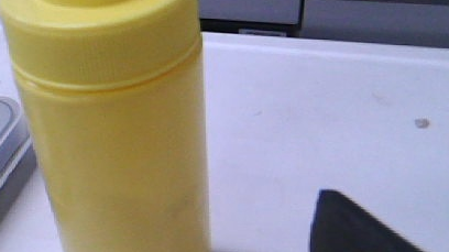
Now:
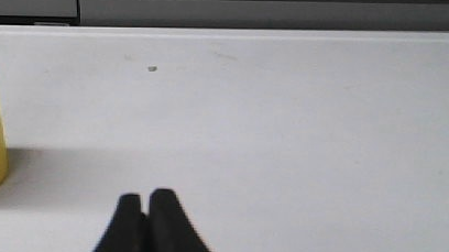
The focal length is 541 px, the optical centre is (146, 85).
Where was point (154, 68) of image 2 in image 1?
[426, 123]
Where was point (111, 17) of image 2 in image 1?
[349, 26]
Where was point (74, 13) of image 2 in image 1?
[294, 19]
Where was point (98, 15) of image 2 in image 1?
[330, 24]
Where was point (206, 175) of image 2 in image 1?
out of view
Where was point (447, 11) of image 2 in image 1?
out of view
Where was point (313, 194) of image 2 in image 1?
out of view
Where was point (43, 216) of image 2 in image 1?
out of view
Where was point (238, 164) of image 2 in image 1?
out of view
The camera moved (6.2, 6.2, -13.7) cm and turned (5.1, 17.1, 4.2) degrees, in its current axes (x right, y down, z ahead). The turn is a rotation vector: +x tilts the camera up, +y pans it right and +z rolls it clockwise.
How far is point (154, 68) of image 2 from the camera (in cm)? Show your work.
Same point in image 1: (426, 123)
Lens distortion: small
Without the rotation = (426, 123) rotated by (-5.1, -17.1, -4.2) degrees = (249, 153)
Disparity in x = 249 - 154 = 95 px
Pixels from centre = 249 - 146 = 103 px
Depth = (focal length * move right - pixels from centre * move ahead) / disparity = (541 * 6.2 - 103 * (-13.7)) / 95 = (3354.2 - (-1411.1)) / 95 = 4765.3 / 95 = 50.2 cm
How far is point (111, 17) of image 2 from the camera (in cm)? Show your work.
Same point in image 1: (349, 26)
Lens distortion: small
Without the rotation = (349, 26) rotated by (-5.1, -17.1, -4.2) degrees = (175, 69)
Disparity in x = 175 - 111 = 64 px
Pixels from centre = 175 - 146 = 29 px
Depth = (focal length * move right - pixels from centre * move ahead) / disparity = (541 * 6.2 - 29 * (-13.7)) / 64 = (3354.2 - (-397.3)) / 64 = 3751.5 / 64 = 58.6 cm
